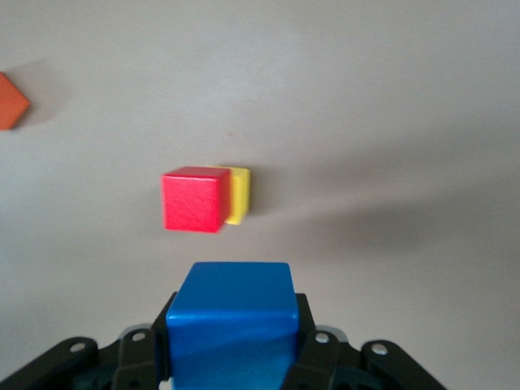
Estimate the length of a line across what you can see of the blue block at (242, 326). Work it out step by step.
Physical size: about 5.1 cm
Edges: (167, 326), (298, 326)
Apparent size = 298 - 167 = 131 px
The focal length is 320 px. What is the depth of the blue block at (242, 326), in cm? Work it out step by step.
Distance = focal length * physical size / apparent size = 320 * 5.1 / 131 = 12.5 cm
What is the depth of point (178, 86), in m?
0.340
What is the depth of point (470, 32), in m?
0.289
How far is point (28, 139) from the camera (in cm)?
38.2
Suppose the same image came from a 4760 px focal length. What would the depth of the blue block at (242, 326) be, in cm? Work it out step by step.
Distance = focal length * physical size / apparent size = 4760 * 5.1 / 131 = 185.3 cm
